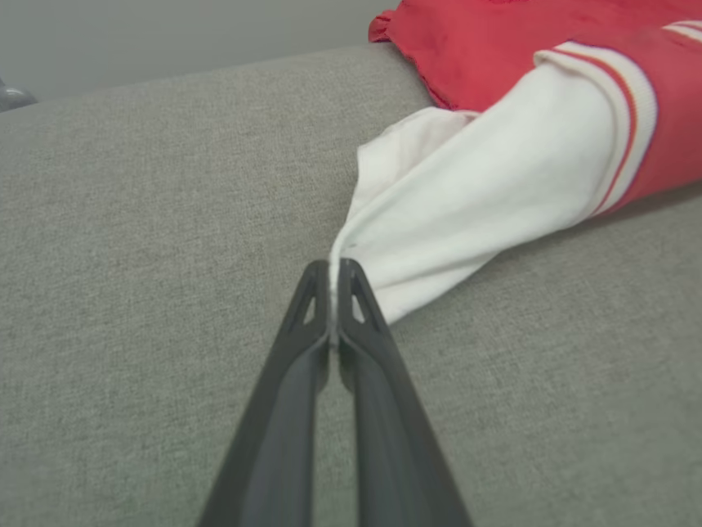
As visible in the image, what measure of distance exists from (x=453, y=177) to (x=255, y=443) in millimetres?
99

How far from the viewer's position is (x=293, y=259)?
16.6 centimetres

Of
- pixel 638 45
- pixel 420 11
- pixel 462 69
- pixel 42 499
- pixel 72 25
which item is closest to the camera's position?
pixel 42 499

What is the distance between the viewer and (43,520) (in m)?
0.115

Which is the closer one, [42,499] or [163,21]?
[42,499]

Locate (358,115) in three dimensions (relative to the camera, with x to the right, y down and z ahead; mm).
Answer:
(4, -82, 220)

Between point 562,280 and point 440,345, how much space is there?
0.058 metres

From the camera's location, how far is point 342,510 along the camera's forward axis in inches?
4.77

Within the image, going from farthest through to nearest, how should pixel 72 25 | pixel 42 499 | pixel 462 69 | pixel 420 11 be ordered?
pixel 72 25 > pixel 420 11 > pixel 462 69 > pixel 42 499

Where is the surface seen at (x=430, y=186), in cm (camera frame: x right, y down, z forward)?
(2.5, -2.5, 12.8)

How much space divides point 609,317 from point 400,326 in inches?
3.09

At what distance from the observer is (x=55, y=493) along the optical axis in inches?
4.69

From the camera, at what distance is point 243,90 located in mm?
241

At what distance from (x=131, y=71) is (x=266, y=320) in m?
0.466

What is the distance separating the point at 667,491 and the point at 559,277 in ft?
0.249

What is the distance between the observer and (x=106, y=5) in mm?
391

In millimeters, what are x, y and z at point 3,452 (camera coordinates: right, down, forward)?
(-118, 65, 124)

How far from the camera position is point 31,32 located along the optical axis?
389 mm

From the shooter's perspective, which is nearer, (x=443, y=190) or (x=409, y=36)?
(x=443, y=190)

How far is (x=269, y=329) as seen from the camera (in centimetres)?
15.0

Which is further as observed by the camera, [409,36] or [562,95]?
[409,36]

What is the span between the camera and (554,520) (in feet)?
0.404

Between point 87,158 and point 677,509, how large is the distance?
0.286 metres
